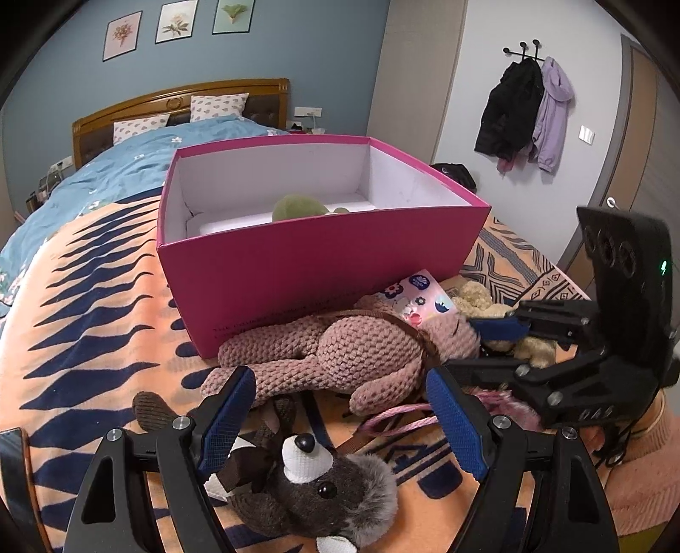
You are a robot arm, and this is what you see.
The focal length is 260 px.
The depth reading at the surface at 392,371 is six inches.
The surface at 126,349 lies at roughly six inches from the camera.
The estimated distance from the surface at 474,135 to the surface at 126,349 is seventy-five inches.
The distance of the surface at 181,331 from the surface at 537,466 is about ten inches.
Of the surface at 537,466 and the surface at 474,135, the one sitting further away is the surface at 474,135.
